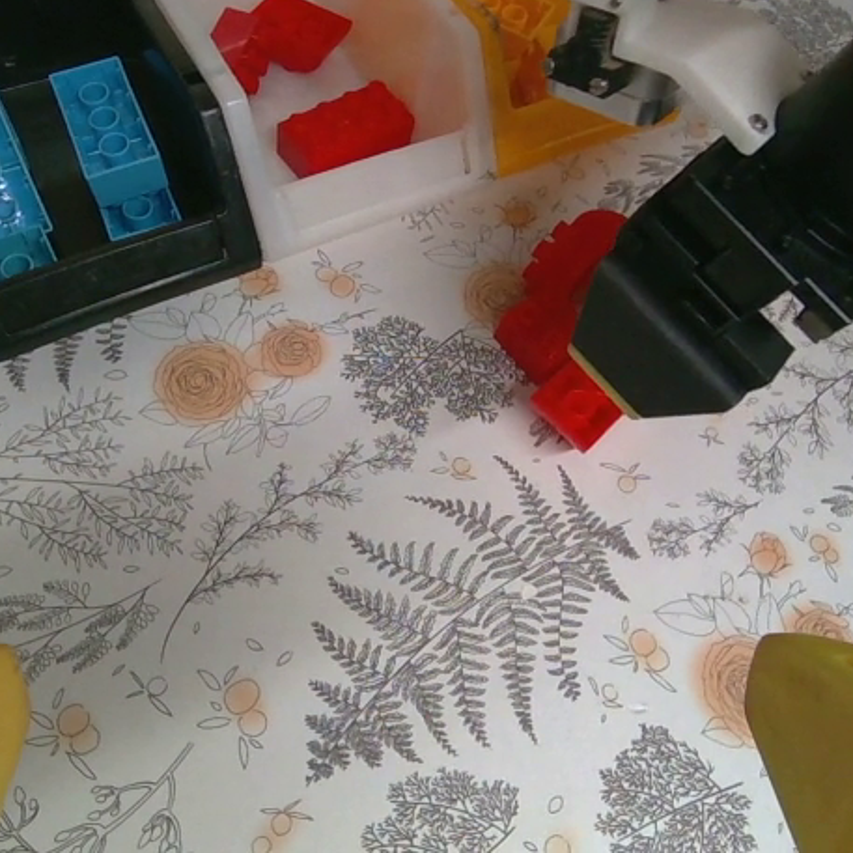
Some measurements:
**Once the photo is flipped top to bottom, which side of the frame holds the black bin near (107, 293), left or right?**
left

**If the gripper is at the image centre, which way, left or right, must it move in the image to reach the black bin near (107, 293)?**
left

